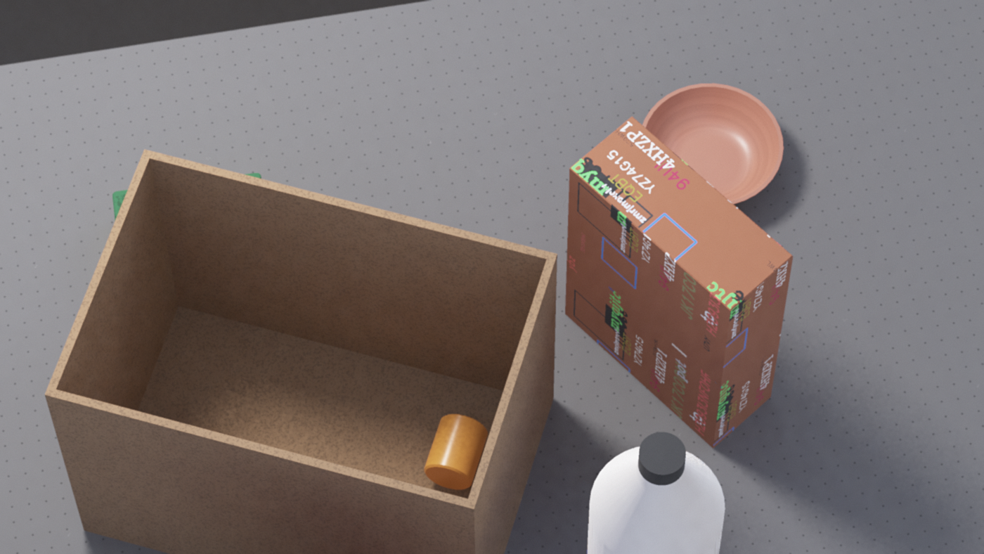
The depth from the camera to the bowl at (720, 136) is 2.45 m.
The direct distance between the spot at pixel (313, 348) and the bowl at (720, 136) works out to 0.36 m.
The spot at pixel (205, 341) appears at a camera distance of 2.37 m.
